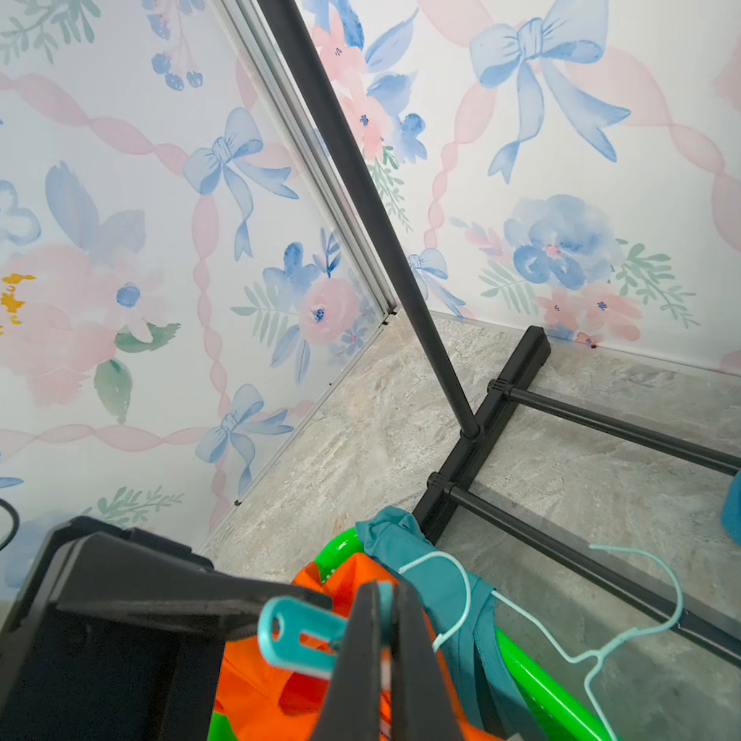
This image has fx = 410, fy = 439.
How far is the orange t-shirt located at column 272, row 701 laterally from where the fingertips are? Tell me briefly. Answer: Probably 0.100 m to the left.
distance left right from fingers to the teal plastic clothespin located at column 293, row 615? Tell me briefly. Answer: Estimate: 0.025 m to the left.
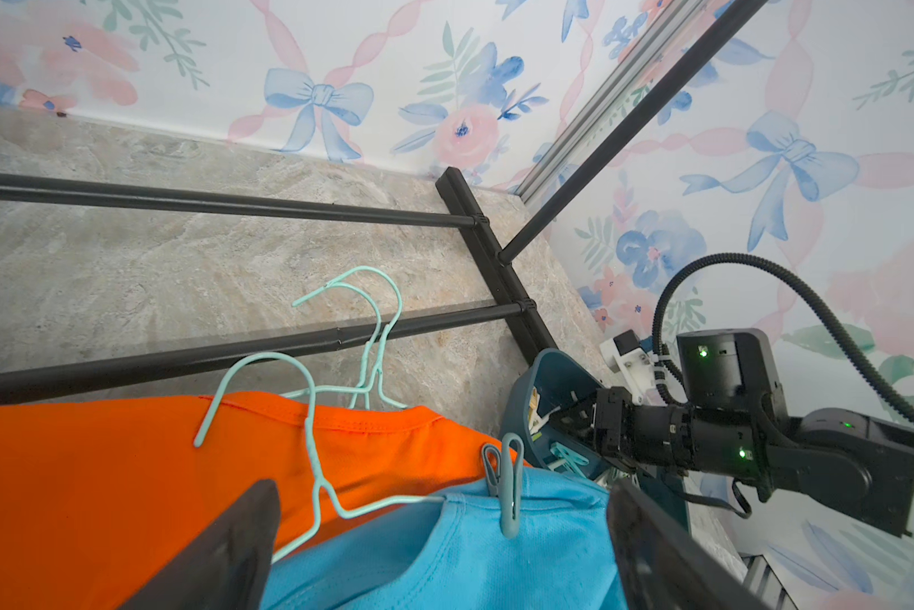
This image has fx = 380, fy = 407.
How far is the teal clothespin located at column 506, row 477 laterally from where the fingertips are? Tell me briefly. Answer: Probably 0.042 m to the right.
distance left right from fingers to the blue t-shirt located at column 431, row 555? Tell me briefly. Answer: Estimate: 0.007 m to the left.
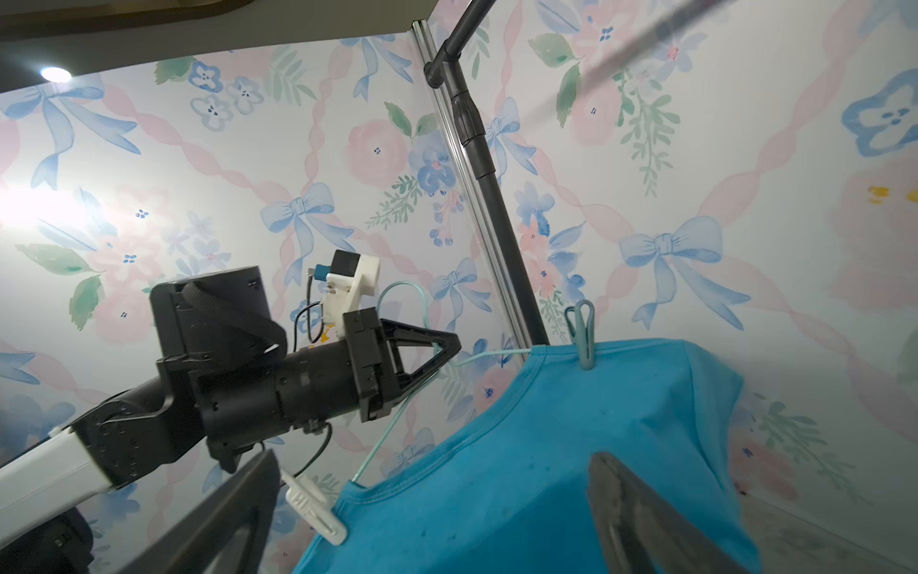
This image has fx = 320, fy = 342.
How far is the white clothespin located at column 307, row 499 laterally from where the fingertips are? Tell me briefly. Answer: Probably 0.100 m to the left.
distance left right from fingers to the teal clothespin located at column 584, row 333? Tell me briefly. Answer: Estimate: 0.129 m to the right.
